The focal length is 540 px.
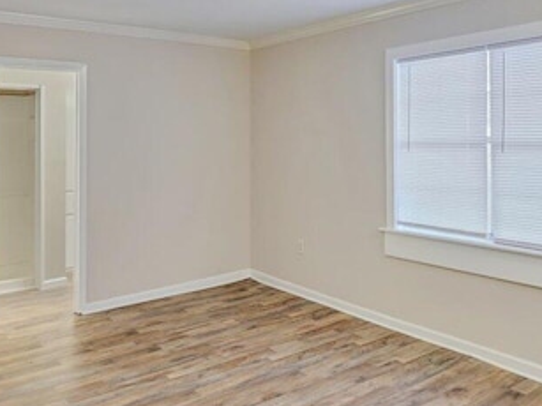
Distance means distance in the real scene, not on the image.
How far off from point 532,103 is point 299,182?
241 centimetres

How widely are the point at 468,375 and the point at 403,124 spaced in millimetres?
1800

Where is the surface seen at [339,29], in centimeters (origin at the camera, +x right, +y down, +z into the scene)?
(59, -149, 443)

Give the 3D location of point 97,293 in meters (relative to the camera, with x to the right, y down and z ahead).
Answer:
(-1.46, 0.76, 4.96)

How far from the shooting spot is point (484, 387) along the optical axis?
10.5ft

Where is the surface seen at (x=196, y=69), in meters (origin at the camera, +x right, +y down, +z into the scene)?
(-0.70, -1.32, 5.27)

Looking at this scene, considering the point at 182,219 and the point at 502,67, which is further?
the point at 182,219

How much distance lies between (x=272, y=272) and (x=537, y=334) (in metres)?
2.80

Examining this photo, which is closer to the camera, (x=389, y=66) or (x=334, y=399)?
(x=334, y=399)

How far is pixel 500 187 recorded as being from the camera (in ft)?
11.0

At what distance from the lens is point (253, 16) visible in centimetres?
432

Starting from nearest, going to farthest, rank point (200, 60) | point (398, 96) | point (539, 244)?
point (539, 244)
point (398, 96)
point (200, 60)

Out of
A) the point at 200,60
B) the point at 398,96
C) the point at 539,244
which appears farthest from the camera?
the point at 200,60

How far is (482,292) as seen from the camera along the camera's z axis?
3.51 meters

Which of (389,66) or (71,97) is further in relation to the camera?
(71,97)

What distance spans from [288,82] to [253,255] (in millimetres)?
1871

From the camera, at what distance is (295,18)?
14.3 ft

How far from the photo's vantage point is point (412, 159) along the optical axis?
3.96 m

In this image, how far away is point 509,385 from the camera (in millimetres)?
3195

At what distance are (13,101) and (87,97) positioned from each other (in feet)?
4.99

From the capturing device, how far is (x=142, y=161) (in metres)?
5.09

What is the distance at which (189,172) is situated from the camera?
17.6 ft

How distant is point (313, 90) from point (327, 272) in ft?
5.34
